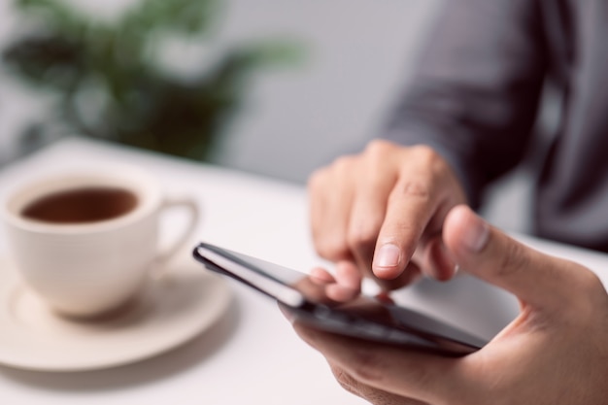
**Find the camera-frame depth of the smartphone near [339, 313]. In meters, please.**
0.48

